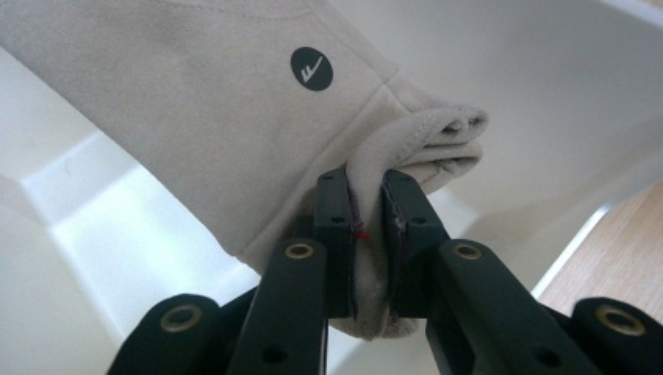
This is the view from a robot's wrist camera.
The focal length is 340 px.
Input: dist the surface at (286,260) to the small dark round logo @ (311,69)?
Output: Around 3.5 inches.
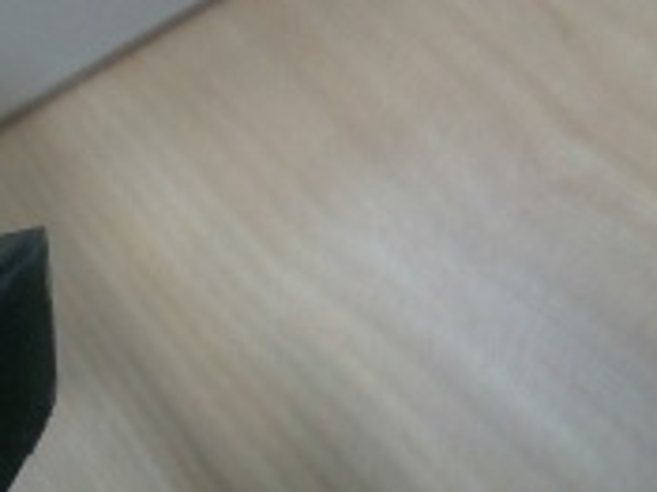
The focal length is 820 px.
Input: dist the surface at (373,65) to the surface at (377,396)?
Output: Around 4.2 inches.
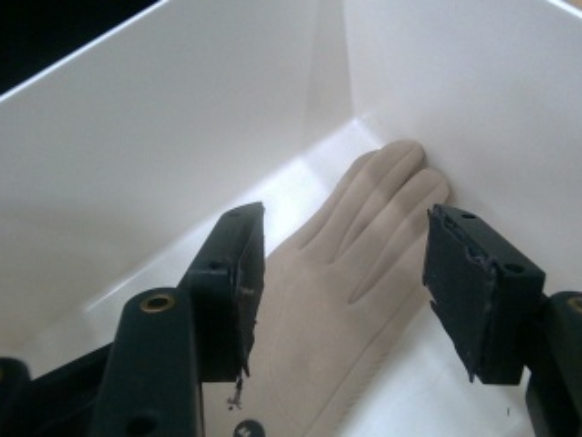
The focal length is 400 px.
Input: dist the beige glove @ (350,264) to the surface at (26,204)?
Output: Around 6.1 inches.
